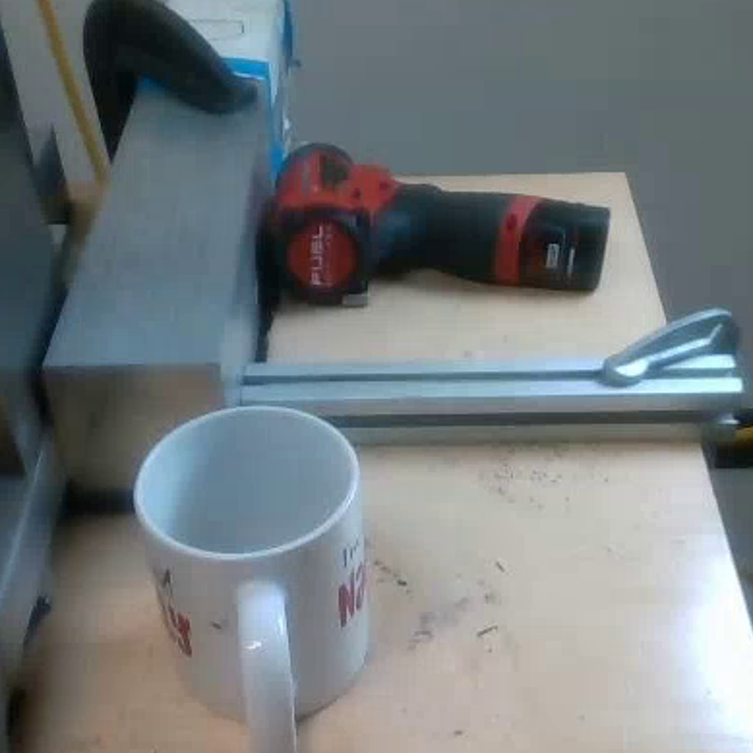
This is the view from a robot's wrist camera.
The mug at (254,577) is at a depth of 40.7 centimeters.
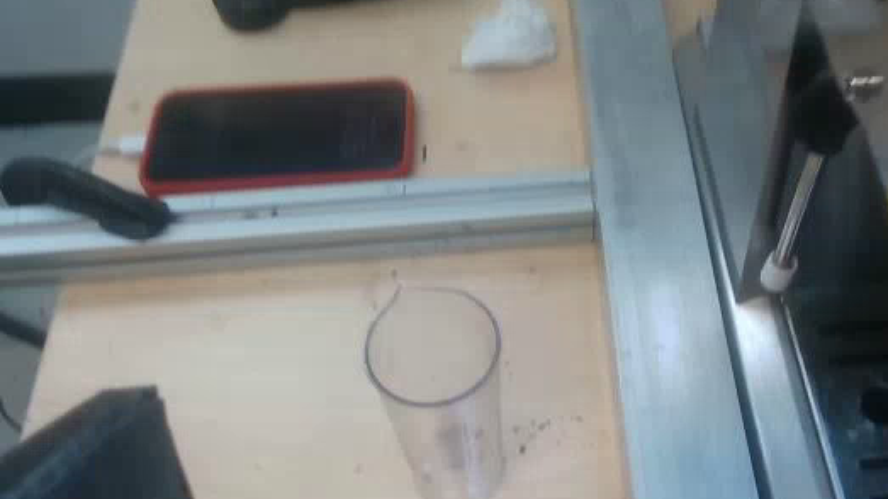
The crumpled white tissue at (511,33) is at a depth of 61.9 centimeters.
